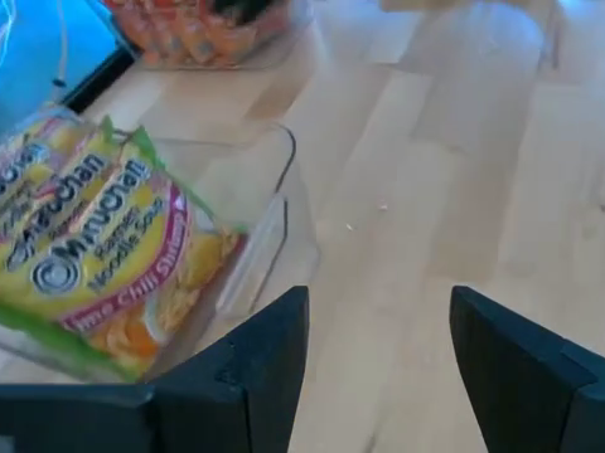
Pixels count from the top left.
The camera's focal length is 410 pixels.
depth of point (87, 45): 26 inches
point (304, 128) ↔ point (98, 237) distance: 9 inches
point (398, 264) z-depth: 12 inches
point (304, 128) distance from lens: 16 inches
camera range to point (315, 264): 13 inches
camera range to point (170, 292): 11 inches
